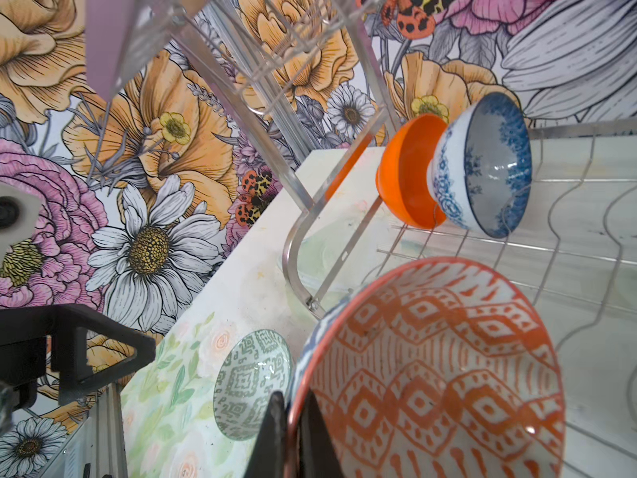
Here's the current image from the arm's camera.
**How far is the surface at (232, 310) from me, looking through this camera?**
Approximately 0.493m

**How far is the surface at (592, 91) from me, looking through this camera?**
Approximately 0.340m

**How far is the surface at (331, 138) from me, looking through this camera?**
Approximately 0.698m

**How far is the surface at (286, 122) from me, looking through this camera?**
Approximately 0.708m

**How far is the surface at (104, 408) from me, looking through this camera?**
Approximately 0.519m

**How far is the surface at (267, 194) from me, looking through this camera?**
Approximately 0.735m

